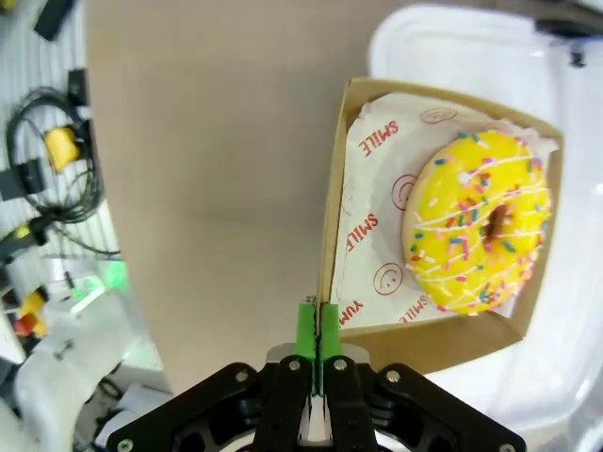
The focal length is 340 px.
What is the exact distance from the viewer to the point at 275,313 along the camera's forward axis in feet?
1.12

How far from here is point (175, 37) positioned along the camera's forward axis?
0.24 metres

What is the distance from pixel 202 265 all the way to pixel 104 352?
12.24 inches

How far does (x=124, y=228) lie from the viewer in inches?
12.56

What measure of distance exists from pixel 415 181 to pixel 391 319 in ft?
0.27

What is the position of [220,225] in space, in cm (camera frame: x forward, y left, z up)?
(30.7, 7.6, 0.8)

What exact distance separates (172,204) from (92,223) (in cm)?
30.2

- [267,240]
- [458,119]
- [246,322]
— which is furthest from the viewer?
[246,322]

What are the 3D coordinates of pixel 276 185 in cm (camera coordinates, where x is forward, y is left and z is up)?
(28.6, 2.2, 4.1)

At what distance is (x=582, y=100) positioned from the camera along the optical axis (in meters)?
0.21

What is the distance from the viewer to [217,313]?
0.35m

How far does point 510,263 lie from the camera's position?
0.16 meters

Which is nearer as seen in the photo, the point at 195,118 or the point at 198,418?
the point at 198,418

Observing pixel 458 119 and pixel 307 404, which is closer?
pixel 307 404

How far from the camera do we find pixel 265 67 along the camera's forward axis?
0.25 meters

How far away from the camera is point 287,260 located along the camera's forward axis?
0.31 m

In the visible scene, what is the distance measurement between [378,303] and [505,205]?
86mm
